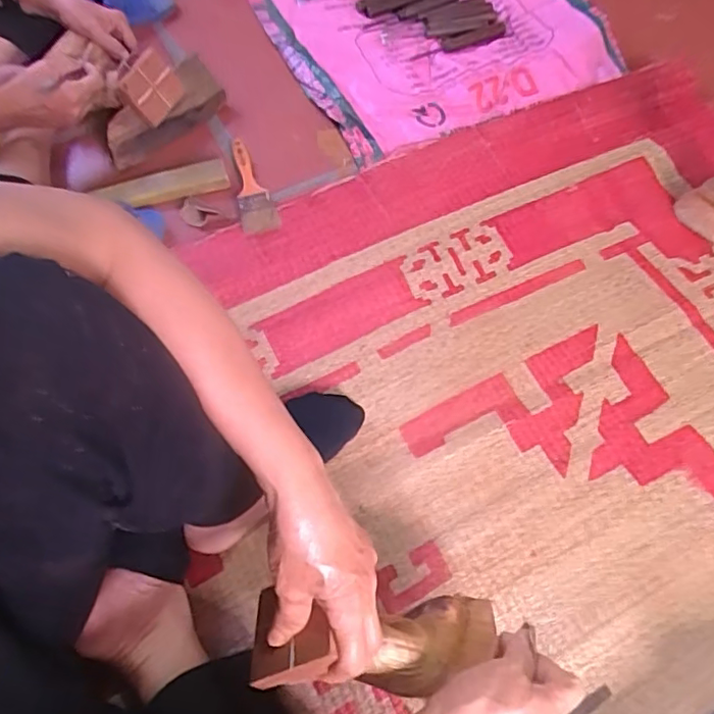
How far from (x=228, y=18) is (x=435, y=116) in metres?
0.394

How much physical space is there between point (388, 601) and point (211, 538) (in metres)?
0.183

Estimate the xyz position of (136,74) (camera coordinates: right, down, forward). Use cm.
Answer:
(-26.4, -33.7, 70.8)

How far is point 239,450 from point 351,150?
1.863 ft

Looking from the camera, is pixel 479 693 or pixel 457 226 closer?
pixel 479 693

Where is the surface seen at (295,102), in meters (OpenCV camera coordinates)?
(-0.091, -0.374, 0.870)

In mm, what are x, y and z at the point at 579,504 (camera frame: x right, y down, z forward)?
(236, 156, 628)

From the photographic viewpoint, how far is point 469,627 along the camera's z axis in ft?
1.599

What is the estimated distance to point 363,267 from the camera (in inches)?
29.77

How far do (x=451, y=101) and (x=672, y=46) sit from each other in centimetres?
48.6

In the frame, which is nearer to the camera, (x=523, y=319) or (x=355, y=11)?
(x=523, y=319)

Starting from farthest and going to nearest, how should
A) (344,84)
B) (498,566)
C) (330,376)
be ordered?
(344,84), (330,376), (498,566)

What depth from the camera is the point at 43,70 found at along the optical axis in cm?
70.0

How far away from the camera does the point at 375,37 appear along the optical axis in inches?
35.36

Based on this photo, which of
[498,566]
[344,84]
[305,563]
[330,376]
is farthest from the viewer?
[344,84]

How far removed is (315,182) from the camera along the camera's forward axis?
818 mm

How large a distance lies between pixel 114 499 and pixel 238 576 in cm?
34.9

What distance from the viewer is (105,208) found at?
36.0 cm

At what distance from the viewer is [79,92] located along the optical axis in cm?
70.5

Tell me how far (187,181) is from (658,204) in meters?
0.628

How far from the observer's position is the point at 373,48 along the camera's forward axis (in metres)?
0.894

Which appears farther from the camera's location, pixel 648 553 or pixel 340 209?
pixel 340 209

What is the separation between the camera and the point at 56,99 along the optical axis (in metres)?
0.706
